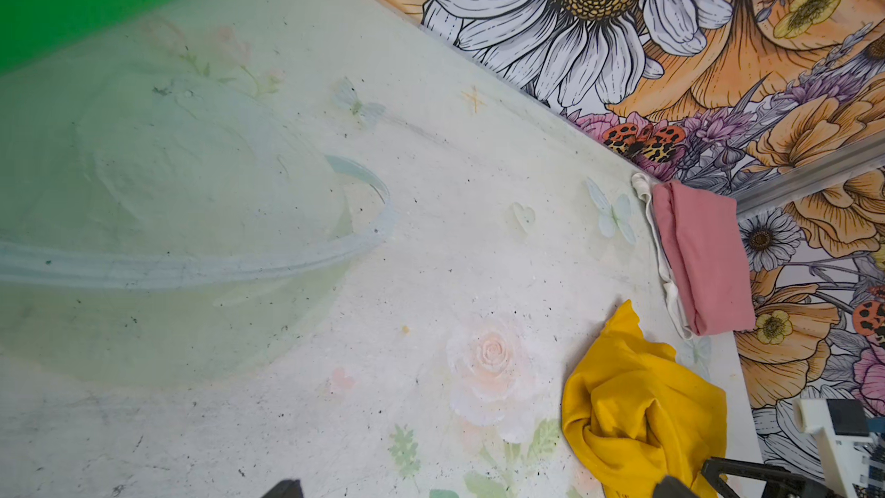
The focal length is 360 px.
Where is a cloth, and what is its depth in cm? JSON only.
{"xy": [643, 414], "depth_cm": 33.9}
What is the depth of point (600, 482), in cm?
35.1
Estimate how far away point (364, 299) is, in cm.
27.2
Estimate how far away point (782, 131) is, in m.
0.584
